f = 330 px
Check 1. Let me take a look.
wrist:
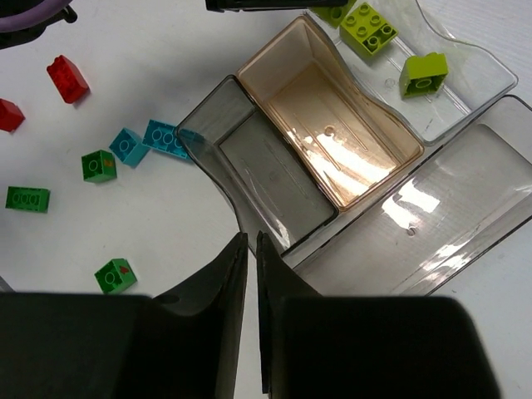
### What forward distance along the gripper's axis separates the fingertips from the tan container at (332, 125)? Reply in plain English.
Approx. 190 mm.

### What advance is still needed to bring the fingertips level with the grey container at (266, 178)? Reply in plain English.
Roughly 158 mm.

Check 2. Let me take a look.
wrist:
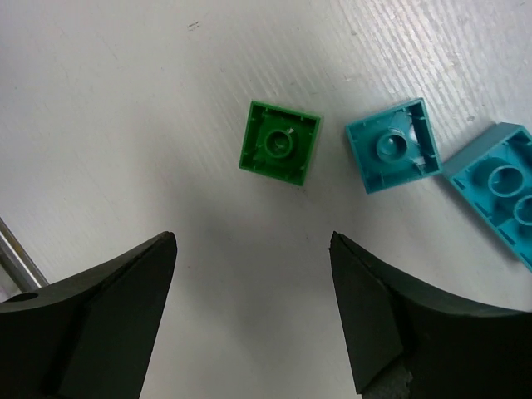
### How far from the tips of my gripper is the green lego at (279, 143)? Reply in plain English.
47 mm.

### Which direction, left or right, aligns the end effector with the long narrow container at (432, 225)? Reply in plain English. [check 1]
Right, that's it.

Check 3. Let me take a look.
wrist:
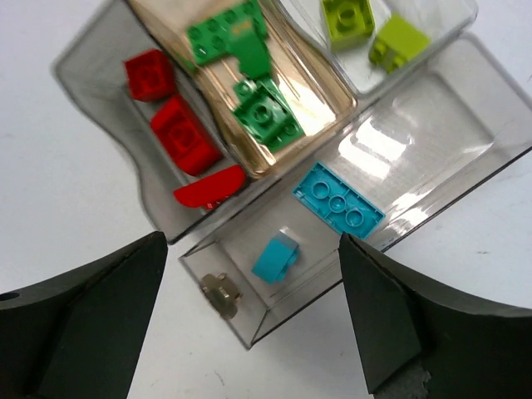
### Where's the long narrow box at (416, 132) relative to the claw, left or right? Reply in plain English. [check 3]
Right, no doubt.

